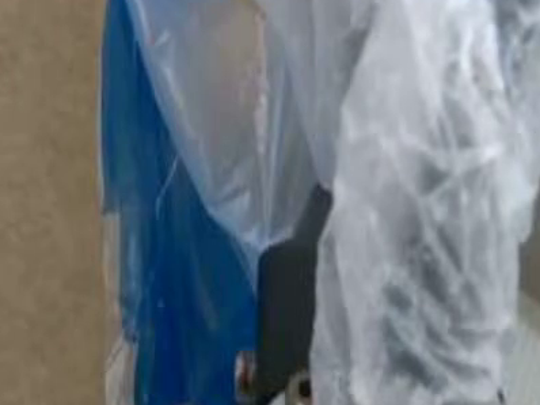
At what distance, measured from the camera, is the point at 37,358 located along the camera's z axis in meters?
0.465

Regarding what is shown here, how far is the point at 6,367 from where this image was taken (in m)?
0.459

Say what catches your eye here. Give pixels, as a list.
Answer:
- liner [434, 151]

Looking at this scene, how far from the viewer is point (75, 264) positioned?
478 millimetres

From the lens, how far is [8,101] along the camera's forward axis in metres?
0.474

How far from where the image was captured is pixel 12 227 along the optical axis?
1.540 ft

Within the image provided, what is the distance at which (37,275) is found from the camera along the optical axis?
471mm

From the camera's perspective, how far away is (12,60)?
0.478 metres
